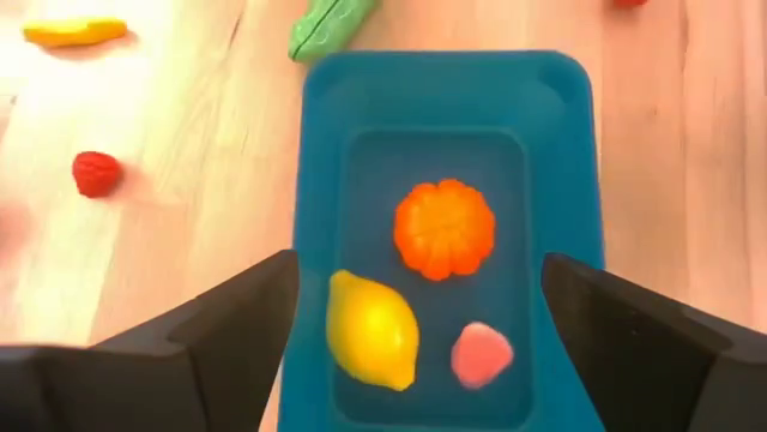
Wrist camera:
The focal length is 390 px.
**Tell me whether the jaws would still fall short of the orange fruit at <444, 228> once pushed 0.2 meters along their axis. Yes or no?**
no

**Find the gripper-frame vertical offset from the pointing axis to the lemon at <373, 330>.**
The gripper should go 0.056 meters down.

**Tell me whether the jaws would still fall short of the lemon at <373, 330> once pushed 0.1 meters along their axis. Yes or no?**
no

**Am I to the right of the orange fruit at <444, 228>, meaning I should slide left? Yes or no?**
no

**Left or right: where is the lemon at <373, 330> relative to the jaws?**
For the lemon at <373, 330>, it's left.

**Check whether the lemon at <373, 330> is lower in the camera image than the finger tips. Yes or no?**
Yes.

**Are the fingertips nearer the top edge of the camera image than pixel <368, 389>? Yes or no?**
Yes.

